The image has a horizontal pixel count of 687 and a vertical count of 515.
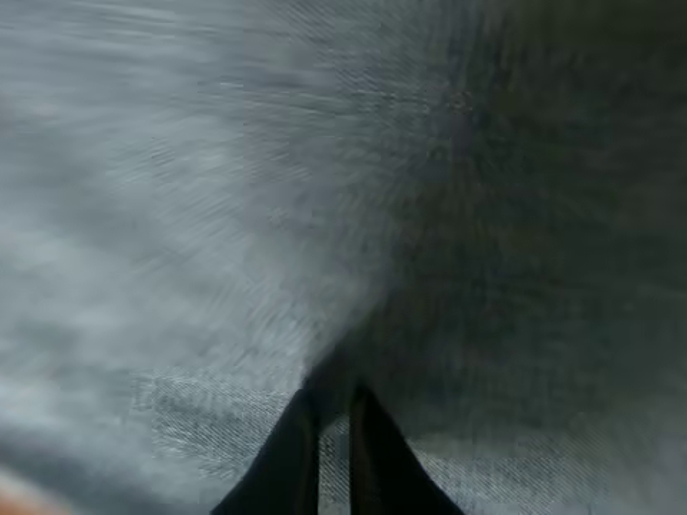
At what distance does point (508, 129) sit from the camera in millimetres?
68

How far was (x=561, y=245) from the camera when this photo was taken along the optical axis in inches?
2.90

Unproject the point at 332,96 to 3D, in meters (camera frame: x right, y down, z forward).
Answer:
(-0.002, -0.025, 0.073)

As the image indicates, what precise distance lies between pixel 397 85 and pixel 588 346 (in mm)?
55

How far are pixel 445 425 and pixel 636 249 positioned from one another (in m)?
0.050

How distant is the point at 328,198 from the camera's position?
8.1 cm

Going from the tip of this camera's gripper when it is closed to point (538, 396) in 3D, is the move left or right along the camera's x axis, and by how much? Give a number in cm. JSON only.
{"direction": "right", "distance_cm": 3.9}

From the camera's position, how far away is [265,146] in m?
0.080

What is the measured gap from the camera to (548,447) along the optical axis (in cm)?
9.2

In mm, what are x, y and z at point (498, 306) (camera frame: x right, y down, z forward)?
(27, 9, 82)

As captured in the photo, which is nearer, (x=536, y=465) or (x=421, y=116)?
(x=421, y=116)

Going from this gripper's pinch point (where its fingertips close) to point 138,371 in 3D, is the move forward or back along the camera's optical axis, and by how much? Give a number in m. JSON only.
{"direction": "forward", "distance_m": 0.022}

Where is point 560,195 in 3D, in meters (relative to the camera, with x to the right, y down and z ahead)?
(0.033, -0.009, 0.070)

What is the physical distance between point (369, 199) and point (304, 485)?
0.045 metres

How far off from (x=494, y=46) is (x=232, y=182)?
49mm

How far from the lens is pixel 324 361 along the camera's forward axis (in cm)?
9.8

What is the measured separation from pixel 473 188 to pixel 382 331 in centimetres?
3.3

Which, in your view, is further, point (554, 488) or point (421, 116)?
point (554, 488)

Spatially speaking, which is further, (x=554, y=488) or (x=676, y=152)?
(x=554, y=488)

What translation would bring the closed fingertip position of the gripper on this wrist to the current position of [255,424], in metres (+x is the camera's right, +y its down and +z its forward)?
(-0.019, 0.006, 0.018)

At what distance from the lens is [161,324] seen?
107mm

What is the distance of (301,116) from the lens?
2.98 inches

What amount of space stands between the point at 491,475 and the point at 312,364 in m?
0.045

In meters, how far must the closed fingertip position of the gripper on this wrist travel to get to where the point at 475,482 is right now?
0.036

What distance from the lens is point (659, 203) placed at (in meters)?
0.067
